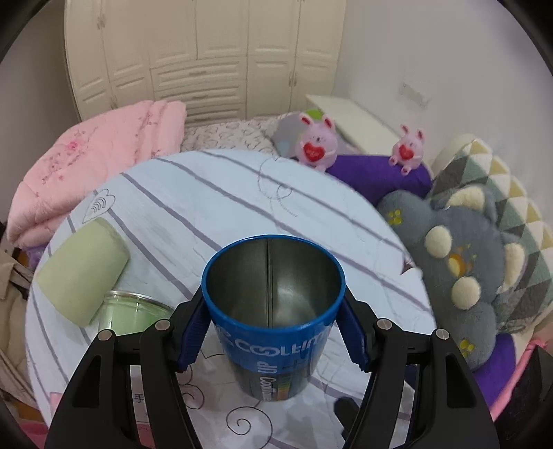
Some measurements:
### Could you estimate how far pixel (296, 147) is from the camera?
Roughly 54.9cm

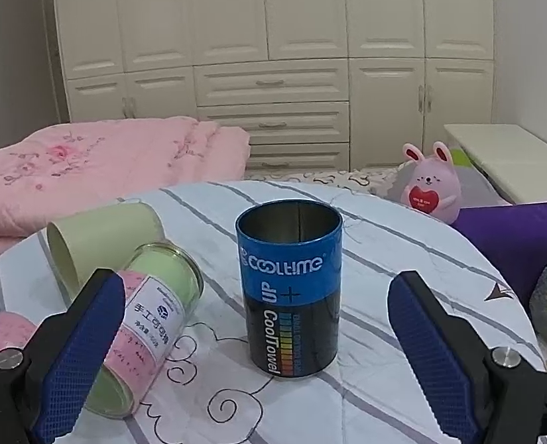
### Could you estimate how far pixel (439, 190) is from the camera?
Roughly 66.8cm

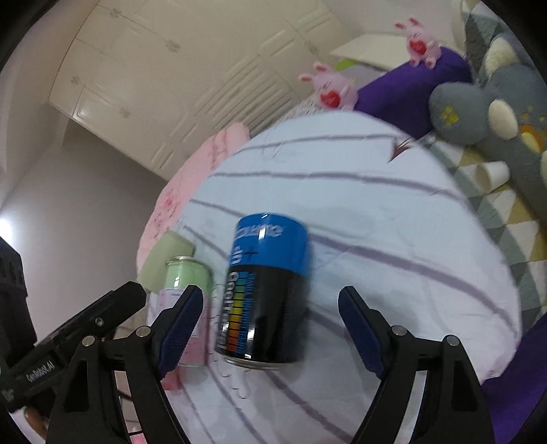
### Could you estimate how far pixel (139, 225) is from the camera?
Roughly 267.2cm

